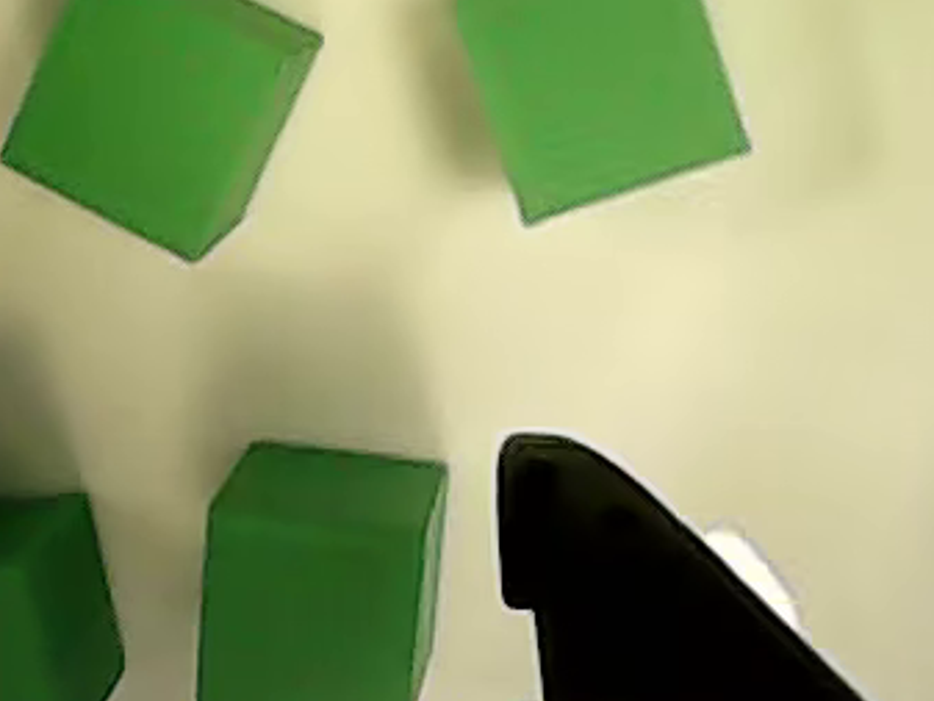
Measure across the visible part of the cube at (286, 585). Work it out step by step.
True size ≈ 2.2 cm
Opposite edges: (207, 576), (433, 602)
Size in the image = √((433 - 207)² + (602 - 576)²) = 227 px
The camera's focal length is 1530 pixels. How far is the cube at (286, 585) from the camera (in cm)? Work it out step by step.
Depth = focal length × true size / size in the image = 1530 × 2.2 / 227 = 14.8 cm
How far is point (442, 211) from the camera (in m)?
0.16
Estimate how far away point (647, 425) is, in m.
0.15
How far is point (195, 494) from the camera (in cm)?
16.4
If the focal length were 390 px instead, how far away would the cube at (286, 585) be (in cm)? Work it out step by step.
Depth = focal length × true size / size in the image = 390 × 2.2 / 227 = 3.8 cm
